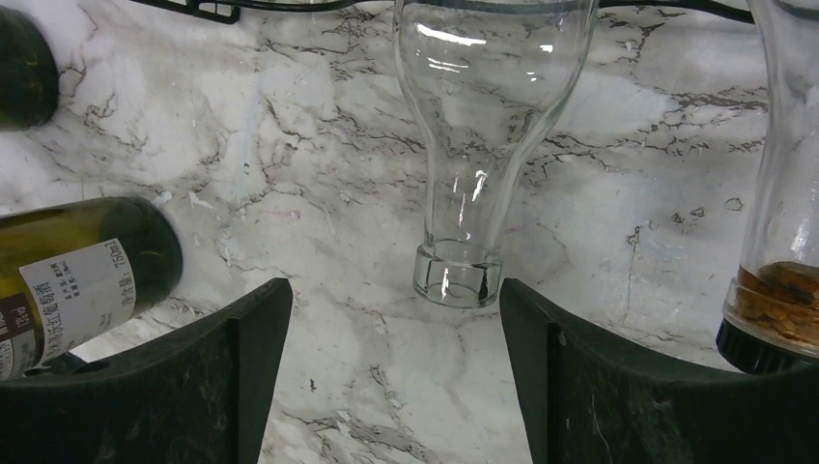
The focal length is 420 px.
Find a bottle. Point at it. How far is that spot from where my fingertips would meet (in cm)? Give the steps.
Where the fingertips would meet: at (396, 288), depth: about 14.9 cm
Bottle: at (89, 251), depth: about 20.7 cm
Ahead = object depth - fingertip depth = 20.7 - 14.9 = 5.8 cm
Right of the fingertips: about -15.6 cm
Down from the fingertips: about -1.0 cm
Straight-line distance = sqrt(ahead^2 + right^2 + down^2) = sqrt(5.8^2 + (-15.6)^2 + (-1.0)^2) = 16.7 cm
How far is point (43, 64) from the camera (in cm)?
24.7
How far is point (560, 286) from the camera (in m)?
0.188
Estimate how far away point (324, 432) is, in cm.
26.2
